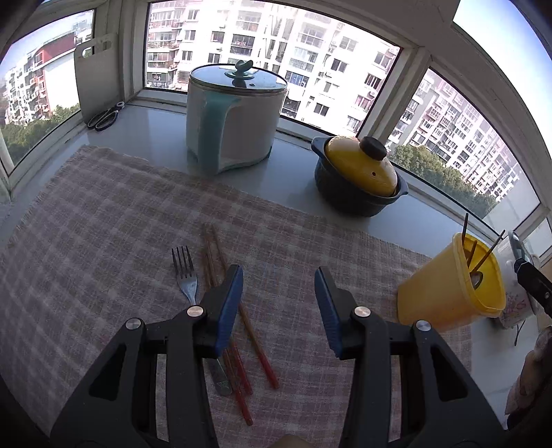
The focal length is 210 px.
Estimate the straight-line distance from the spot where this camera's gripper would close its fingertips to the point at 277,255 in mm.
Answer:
150

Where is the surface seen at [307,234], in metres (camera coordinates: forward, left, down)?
(0.314, -0.045, 0.025)

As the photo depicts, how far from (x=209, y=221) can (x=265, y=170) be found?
0.153m

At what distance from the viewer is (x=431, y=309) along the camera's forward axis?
20.0 centimetres

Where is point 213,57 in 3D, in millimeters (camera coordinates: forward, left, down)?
(391, 155, -389)

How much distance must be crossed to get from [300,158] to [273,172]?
0.089m

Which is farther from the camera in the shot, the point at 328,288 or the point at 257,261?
the point at 257,261

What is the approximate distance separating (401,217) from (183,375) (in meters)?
0.477

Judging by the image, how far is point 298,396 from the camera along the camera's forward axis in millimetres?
173

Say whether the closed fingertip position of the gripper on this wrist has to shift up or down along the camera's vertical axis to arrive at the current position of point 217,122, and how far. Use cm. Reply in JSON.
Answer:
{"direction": "up", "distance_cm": 15.6}

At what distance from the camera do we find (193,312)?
0.077 metres

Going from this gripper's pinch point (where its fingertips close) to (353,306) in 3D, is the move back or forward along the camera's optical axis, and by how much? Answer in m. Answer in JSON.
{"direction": "back", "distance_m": 0.050}

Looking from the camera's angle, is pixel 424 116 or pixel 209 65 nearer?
pixel 209 65

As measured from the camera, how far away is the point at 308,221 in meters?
0.331

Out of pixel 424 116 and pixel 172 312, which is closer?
pixel 172 312

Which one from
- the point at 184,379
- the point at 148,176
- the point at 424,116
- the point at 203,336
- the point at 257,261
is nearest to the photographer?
the point at 184,379

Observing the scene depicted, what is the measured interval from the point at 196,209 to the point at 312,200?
7.56 inches

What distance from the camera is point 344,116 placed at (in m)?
0.451

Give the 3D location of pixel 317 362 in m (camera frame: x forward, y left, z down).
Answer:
(0.203, -0.047, 0.169)

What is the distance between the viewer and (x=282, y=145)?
1.482ft

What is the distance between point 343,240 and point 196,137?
0.289 meters

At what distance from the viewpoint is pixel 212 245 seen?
26.4 centimetres

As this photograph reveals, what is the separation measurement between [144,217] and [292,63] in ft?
1.390

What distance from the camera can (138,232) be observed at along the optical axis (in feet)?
0.798

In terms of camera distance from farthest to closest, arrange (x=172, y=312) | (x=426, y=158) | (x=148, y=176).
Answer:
1. (x=426, y=158)
2. (x=148, y=176)
3. (x=172, y=312)

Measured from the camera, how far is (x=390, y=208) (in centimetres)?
41.8

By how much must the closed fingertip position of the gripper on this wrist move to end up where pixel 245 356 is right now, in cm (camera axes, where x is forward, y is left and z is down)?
(6.2, 3.3, 11.5)
